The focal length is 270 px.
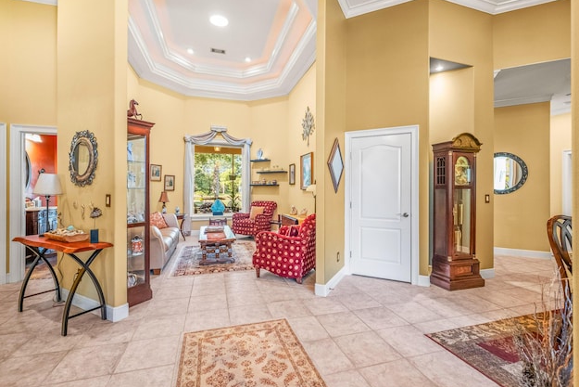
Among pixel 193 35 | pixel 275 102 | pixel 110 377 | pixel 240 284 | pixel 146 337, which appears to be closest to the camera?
pixel 110 377

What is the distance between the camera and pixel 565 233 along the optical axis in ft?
6.65

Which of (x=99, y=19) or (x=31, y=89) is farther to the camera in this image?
(x=31, y=89)

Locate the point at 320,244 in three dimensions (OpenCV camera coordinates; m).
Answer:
(0.41, 0.68, 3.54)

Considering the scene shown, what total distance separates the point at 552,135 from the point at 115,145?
8.62 metres

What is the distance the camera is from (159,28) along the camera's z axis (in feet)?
17.5

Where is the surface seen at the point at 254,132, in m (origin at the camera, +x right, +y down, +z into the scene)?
(-1.06, -1.83, 7.99)

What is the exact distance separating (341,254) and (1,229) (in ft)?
16.2

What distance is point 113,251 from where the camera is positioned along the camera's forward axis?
279cm

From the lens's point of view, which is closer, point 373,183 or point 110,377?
point 110,377

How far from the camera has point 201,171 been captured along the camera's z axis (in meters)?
8.01

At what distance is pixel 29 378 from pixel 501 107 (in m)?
8.09

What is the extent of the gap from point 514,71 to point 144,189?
585 cm

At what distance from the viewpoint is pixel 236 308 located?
3074mm

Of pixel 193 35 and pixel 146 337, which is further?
pixel 193 35

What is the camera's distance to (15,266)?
3910 mm

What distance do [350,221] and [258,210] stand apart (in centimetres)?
363

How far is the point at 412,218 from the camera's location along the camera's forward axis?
3811mm

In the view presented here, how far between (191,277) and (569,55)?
652 centimetres

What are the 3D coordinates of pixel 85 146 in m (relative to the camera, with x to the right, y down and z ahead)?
(-2.27, -0.52, 2.96)

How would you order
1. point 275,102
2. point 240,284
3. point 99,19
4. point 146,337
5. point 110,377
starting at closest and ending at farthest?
point 110,377 → point 146,337 → point 99,19 → point 240,284 → point 275,102

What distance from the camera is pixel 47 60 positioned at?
159 inches

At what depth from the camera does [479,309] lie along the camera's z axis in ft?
9.99
